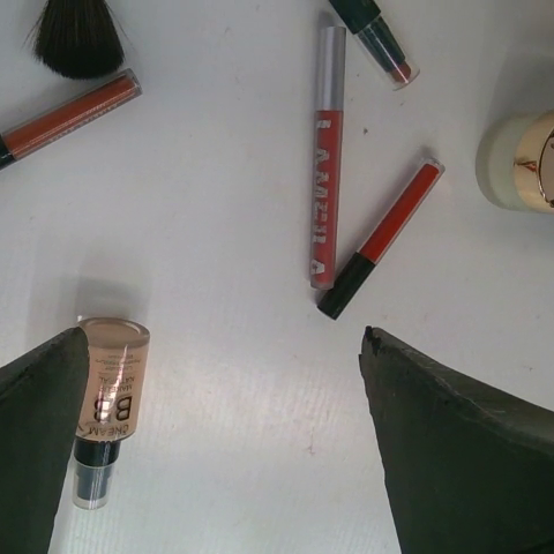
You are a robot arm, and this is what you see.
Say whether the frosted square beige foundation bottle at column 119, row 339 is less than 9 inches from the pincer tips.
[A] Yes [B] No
[A]
